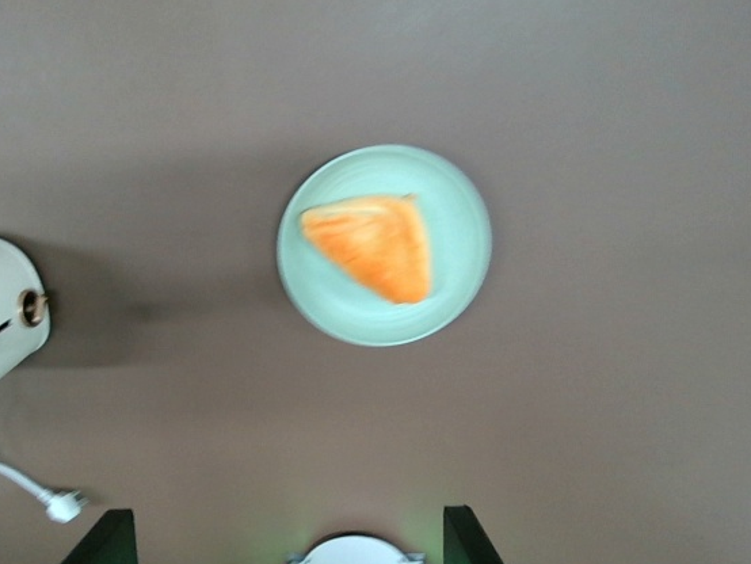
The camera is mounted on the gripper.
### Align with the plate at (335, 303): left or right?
Hmm, right.

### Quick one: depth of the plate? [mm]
540 millimetres or so.

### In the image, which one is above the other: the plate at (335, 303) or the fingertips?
In the image, the plate at (335, 303) is above the fingertips.

